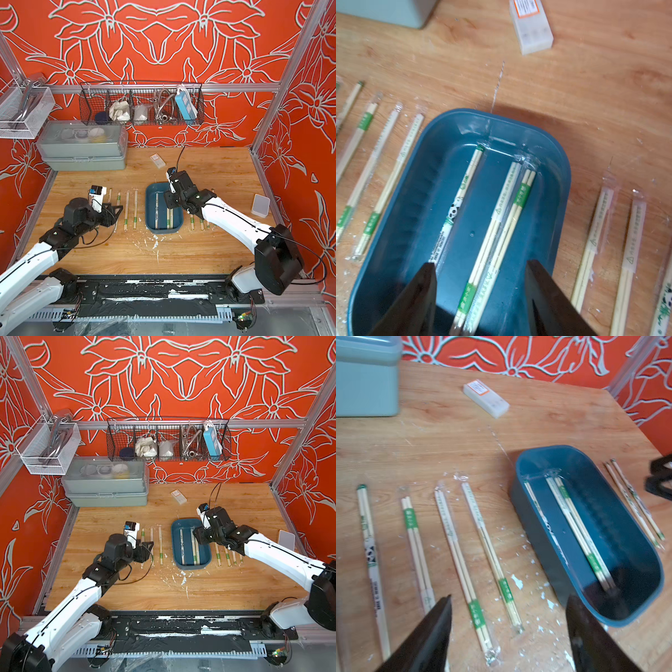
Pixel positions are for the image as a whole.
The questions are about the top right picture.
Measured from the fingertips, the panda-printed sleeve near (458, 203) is 6.0 inches away.
